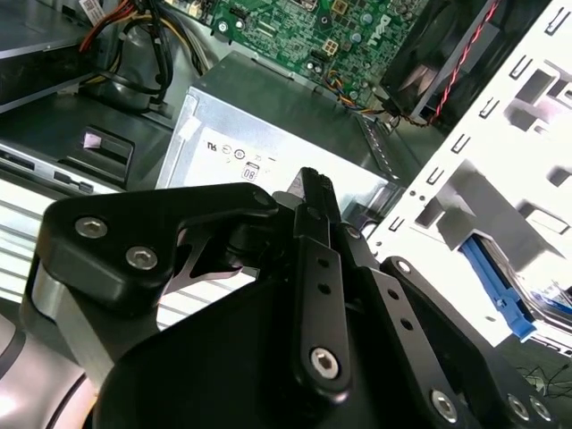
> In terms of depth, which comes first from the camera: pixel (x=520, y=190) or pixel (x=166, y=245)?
Pixel (x=166, y=245), by the look of it.
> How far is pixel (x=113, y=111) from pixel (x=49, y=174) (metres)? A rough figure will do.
0.15 metres or so.
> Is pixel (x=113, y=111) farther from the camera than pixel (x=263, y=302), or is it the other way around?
That would be pixel (x=113, y=111).
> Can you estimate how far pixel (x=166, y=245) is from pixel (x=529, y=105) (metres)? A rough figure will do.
0.39 metres or so.
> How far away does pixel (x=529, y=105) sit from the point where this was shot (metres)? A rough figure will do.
Close to 0.34 metres.
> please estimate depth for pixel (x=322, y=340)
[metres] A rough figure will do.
0.07 metres or so.
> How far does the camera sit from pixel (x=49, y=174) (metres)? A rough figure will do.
Roughly 0.22 metres from the viewpoint.
